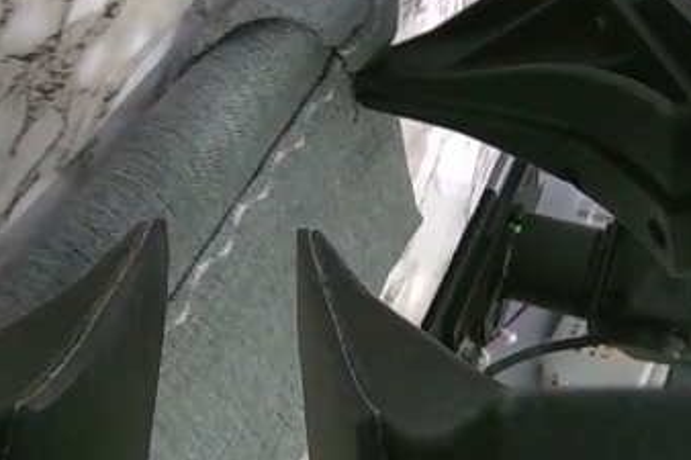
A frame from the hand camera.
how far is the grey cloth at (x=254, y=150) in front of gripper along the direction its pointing 52 millimetres
